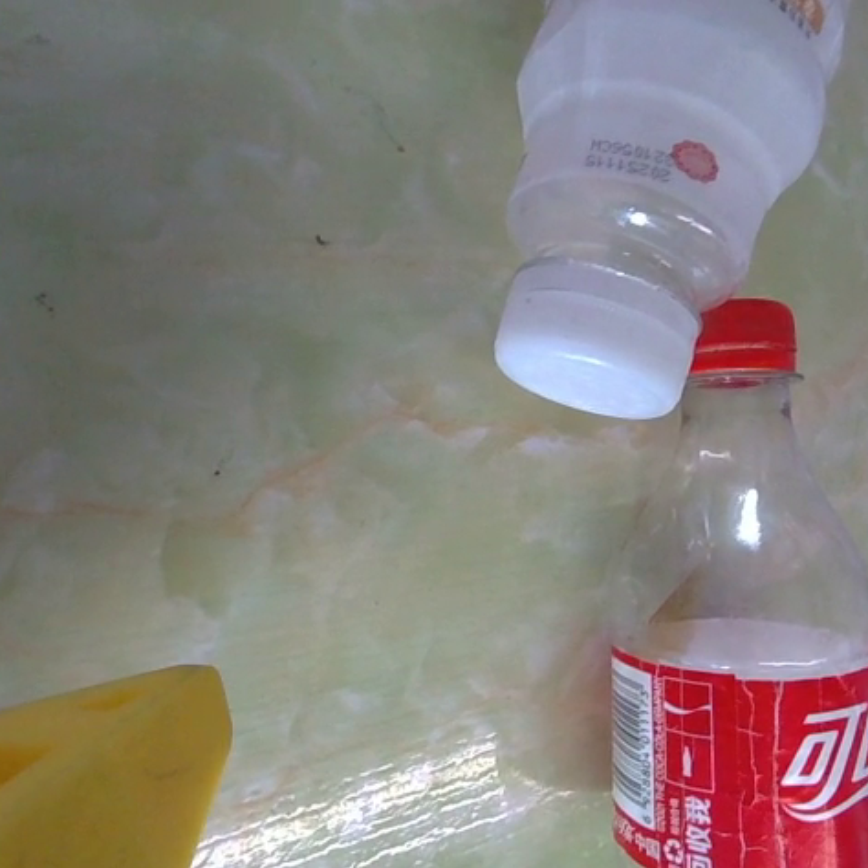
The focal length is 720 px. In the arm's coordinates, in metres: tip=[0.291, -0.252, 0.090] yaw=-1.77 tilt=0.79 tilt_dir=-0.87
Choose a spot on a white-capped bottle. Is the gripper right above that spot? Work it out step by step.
White-capped bottle: pixel (663, 180)
Going straight down, the gripper lands at: (372, 592)
Error right in the picture ~ 0.033 m
Error up in the picture ~ 0.079 m
Picture right, in the arm's axes = (cos(yaw), sin(yaw)) = (cos(-1.77), sin(-1.77)) = (-0.198, -0.980)
Picture up, in the arm's axes = (-sin(yaw), cos(yaw)) = (0.980, -0.198)
Move = error right * picture right + error up * picture up = 0.033 * (-0.198, -0.980) + 0.079 * (0.980, -0.198) = (0.071, -0.048) m
Target = tip + move = (0.291, -0.252) + (0.071, -0.048) = (0.362, -0.300) m
Distance to move = sqrt(0.071**2 + (-0.048)**2) = 0.086 m
Lined up (within 0.02 m)? 0.086 >= 0.02, so no
